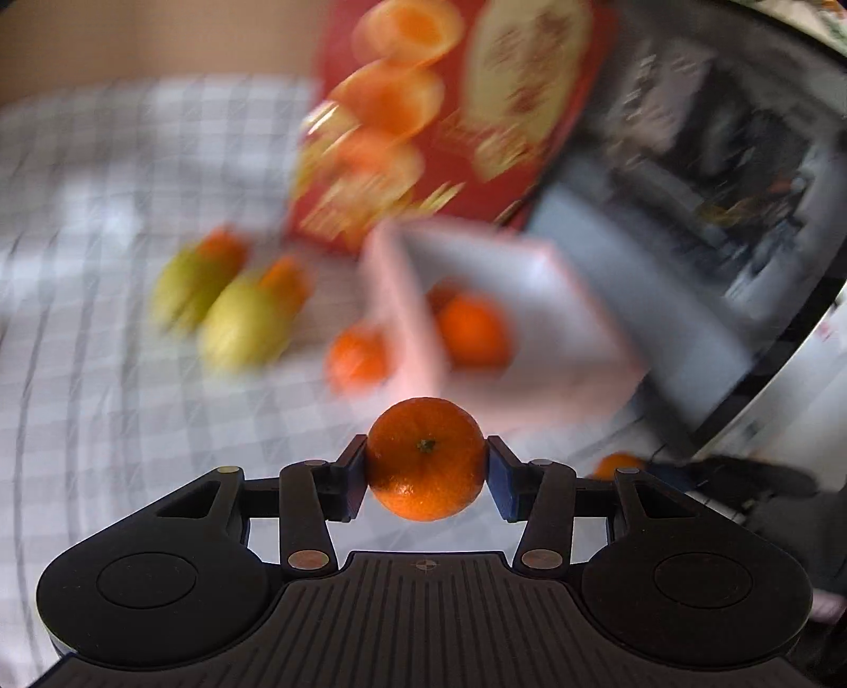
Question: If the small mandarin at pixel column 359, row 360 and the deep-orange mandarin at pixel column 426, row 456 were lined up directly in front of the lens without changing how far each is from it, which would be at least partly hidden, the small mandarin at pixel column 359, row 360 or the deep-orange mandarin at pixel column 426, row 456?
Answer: the small mandarin

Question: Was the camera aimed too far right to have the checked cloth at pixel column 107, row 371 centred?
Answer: yes

